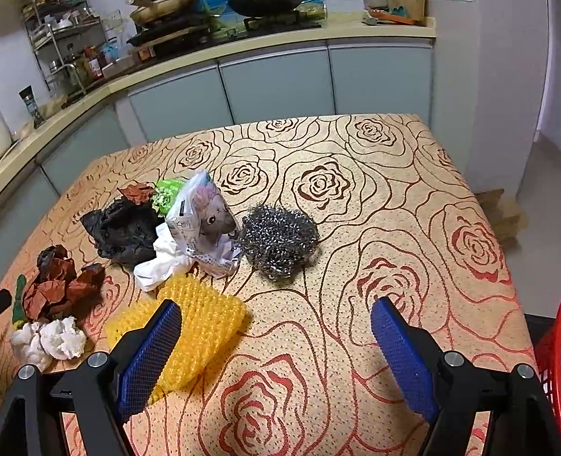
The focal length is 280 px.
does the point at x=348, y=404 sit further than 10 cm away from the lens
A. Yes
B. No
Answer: A.
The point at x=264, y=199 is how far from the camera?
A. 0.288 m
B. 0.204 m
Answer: A.
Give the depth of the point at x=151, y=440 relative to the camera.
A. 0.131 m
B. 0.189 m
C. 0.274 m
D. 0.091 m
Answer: A.
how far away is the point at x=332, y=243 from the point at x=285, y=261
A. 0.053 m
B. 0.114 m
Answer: A.
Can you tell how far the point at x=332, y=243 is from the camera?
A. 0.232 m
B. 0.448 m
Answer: A.
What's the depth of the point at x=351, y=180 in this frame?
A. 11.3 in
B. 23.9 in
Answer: A.
